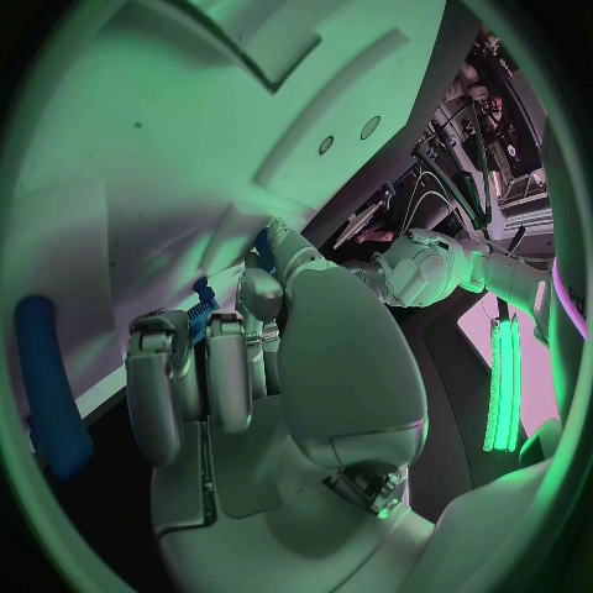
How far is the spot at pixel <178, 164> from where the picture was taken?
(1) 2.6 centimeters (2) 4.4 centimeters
2
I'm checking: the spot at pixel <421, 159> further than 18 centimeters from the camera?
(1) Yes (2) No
1
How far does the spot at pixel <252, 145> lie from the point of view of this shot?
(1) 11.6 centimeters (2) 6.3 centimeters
2
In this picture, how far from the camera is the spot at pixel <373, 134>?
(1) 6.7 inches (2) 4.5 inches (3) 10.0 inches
2
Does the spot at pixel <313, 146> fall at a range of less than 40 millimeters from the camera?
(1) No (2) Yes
1
